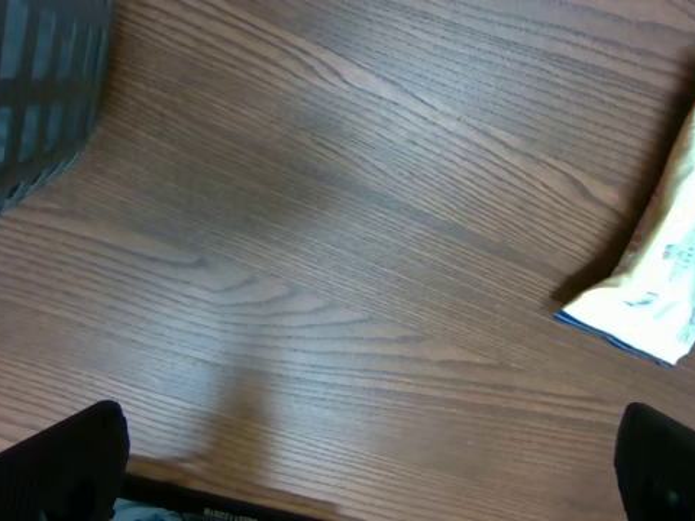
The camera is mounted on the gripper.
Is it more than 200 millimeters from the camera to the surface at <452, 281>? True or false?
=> true
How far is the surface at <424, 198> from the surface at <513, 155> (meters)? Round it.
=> about 0.07 meters
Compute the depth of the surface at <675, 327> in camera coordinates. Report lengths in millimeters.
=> about 365 millimeters
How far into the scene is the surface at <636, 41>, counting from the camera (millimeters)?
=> about 314 millimeters
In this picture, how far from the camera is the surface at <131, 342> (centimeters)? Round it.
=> about 35 centimeters
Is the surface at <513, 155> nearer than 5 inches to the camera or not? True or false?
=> false
